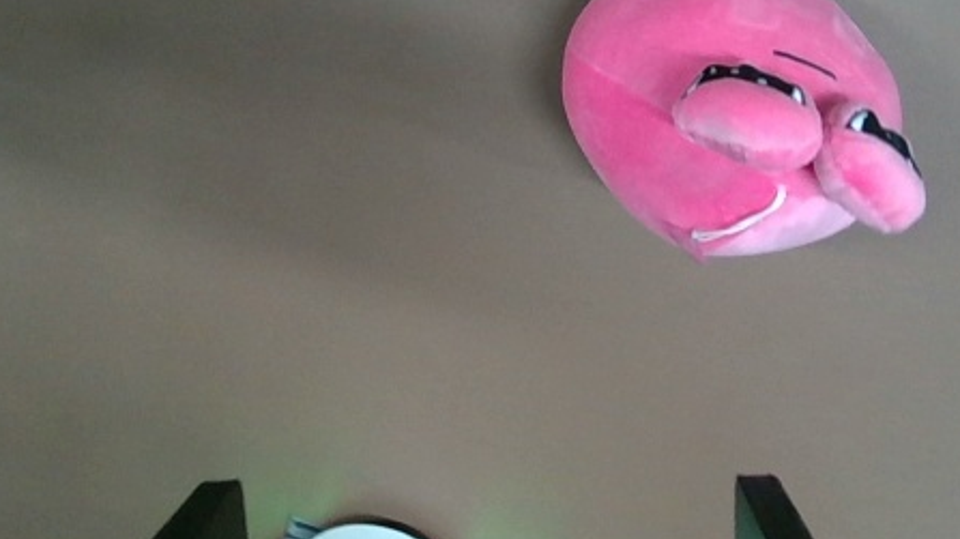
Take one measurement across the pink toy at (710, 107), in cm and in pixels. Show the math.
Real size ≈ 16.5 cm
Opposite edges: (573, 130), (891, 78)
Apparent size = √((891 − 573)² + (130 − 78)²) = 322 px
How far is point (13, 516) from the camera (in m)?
0.76
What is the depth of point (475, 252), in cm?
58.6
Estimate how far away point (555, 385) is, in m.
0.62
